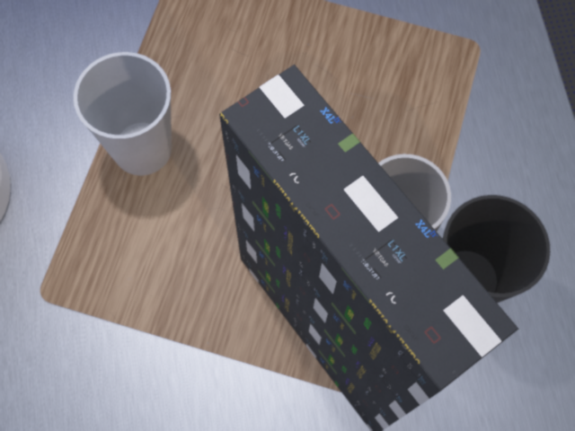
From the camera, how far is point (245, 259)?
28.31 inches

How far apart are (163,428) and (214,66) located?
0.35 meters

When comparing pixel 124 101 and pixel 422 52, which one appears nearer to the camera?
pixel 124 101

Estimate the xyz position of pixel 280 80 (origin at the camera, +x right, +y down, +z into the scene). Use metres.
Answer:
(-0.004, -0.078, 0.474)

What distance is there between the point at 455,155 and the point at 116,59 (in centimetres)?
33.0

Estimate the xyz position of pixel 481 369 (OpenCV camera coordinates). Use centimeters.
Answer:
(17.0, 13.6, 72.1)

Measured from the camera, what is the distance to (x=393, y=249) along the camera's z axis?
441 millimetres

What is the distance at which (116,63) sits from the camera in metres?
0.70

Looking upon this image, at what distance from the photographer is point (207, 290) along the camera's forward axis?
0.74 m

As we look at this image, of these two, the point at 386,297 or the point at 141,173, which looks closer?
the point at 386,297

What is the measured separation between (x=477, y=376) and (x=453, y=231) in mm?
134

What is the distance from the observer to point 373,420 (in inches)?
25.78

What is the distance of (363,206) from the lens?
17.67 inches

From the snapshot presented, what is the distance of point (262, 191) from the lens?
1.617 feet

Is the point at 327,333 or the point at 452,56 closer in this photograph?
the point at 327,333

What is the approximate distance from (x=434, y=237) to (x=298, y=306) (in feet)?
0.69

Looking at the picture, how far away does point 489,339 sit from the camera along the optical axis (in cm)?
42.5
